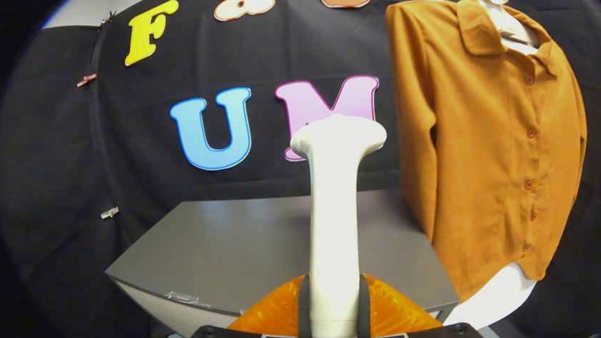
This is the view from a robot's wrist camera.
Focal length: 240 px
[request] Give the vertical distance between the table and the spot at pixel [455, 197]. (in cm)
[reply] 6.7
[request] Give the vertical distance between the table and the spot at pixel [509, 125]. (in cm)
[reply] 18.9
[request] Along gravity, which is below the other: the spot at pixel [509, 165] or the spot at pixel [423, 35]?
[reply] spot at pixel [509, 165]
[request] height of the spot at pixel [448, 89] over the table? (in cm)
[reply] 24.5
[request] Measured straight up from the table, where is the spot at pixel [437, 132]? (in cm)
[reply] 17.4
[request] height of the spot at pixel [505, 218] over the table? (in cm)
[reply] 0.0
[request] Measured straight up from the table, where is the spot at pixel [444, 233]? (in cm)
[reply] 0.0
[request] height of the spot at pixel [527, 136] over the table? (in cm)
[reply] 17.0
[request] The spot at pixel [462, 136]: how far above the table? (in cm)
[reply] 16.9
